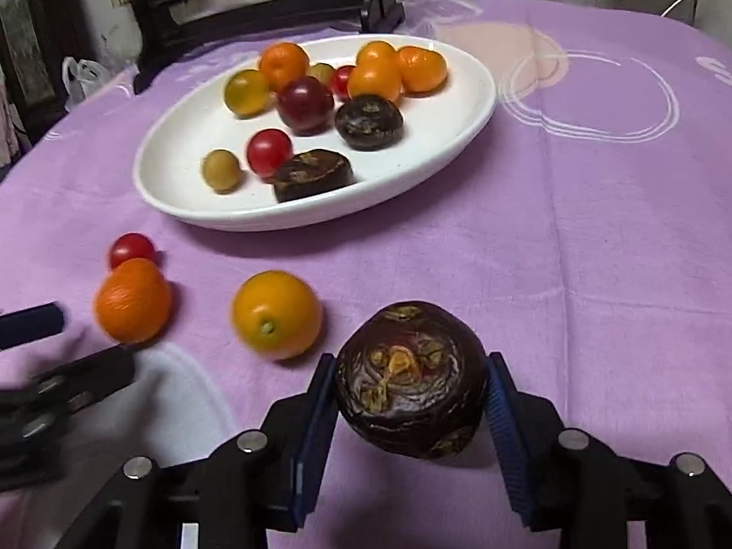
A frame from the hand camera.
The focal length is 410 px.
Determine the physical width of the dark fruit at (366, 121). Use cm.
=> ~3.9 centimeters.
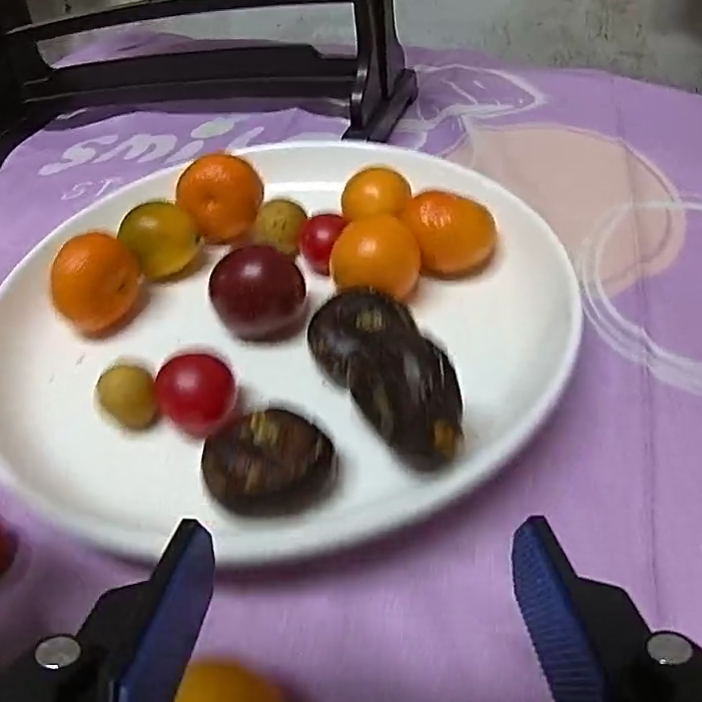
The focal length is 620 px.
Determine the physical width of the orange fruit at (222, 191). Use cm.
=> ~3.9 centimeters.
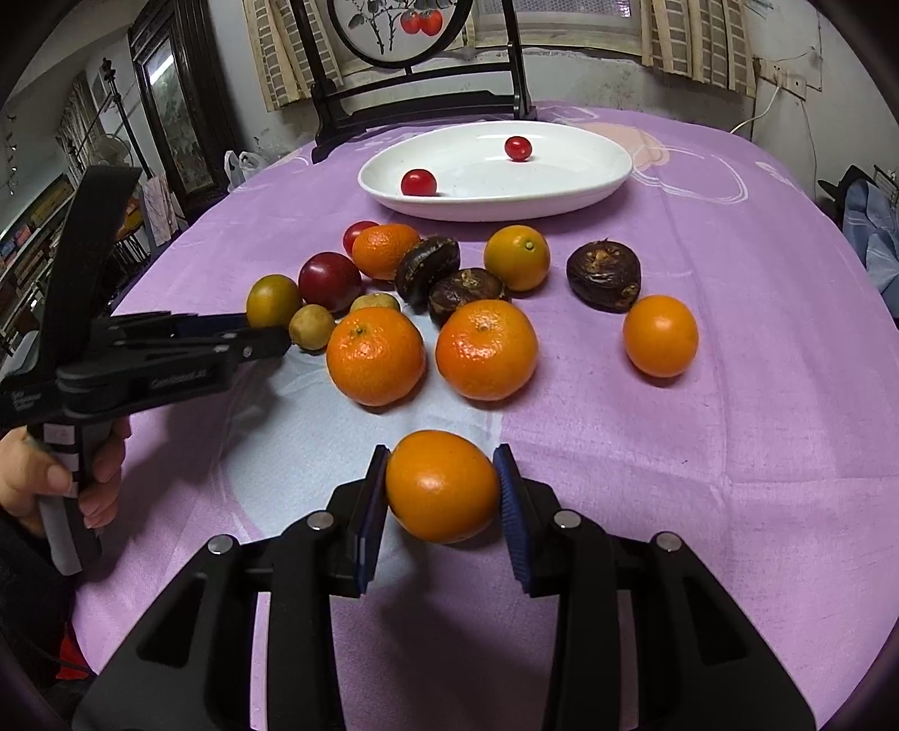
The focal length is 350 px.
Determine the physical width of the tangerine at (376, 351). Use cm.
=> ~4.4 centimeters.
